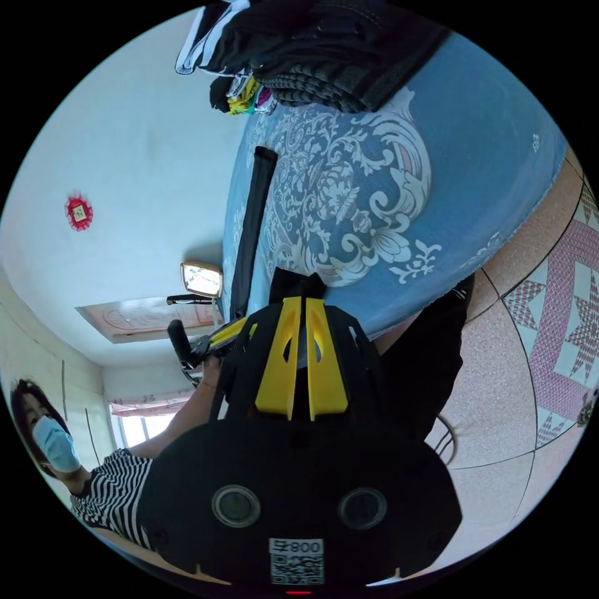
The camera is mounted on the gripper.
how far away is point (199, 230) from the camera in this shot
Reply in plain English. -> The camera is separated from point (199, 230) by 99.8 centimeters.
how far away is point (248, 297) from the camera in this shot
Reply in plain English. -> The camera is separated from point (248, 297) by 57.8 centimeters.
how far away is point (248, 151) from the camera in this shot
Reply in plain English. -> The camera is separated from point (248, 151) by 51.1 centimeters.
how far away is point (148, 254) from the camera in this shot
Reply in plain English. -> The camera is separated from point (148, 254) by 94.7 centimeters.
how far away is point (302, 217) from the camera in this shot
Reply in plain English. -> The camera is separated from point (302, 217) by 22.8 centimeters.
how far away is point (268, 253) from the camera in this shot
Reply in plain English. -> The camera is separated from point (268, 253) by 37.2 centimeters.
